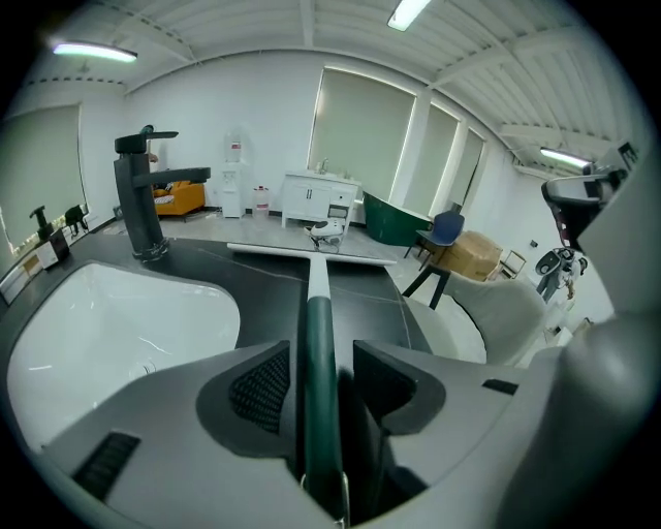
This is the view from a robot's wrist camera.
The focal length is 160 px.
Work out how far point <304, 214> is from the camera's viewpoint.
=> 2.29 meters
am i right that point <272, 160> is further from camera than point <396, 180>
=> no
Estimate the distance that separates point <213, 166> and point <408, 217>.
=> 3.46 meters
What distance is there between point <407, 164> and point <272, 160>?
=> 2.45 meters
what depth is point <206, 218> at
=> 2.25 meters
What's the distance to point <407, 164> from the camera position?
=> 2.49 meters
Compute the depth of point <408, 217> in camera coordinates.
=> 2.20 meters
